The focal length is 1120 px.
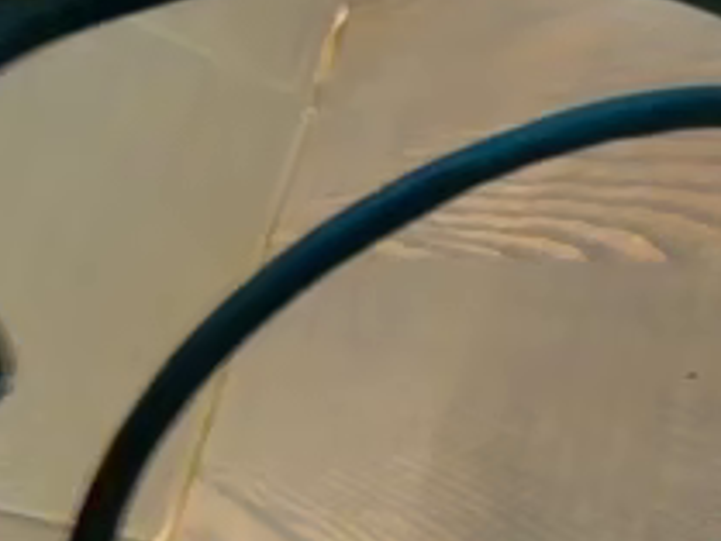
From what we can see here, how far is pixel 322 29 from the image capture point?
95.2 cm

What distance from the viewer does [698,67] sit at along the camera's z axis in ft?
1.61

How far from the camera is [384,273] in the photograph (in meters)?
0.72

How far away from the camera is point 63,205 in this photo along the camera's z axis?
872mm

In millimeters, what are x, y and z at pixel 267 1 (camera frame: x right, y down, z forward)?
(-69, -213, 932)

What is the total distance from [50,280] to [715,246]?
22.29 inches

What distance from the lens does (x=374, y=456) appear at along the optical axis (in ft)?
2.13

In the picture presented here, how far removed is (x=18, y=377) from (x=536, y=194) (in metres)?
0.46

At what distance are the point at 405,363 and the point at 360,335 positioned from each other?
0.07 meters

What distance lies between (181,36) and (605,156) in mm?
465

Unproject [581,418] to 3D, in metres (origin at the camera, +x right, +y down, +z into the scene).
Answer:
(0.098, 0.065, 0.480)

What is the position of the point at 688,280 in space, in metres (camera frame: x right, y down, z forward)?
(0.136, 0.004, 0.448)

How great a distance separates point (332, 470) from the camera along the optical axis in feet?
2.26

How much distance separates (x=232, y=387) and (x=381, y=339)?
243 mm

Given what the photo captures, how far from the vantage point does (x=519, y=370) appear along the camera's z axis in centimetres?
54.0

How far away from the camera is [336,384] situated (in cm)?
72.7

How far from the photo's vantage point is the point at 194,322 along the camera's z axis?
0.91m
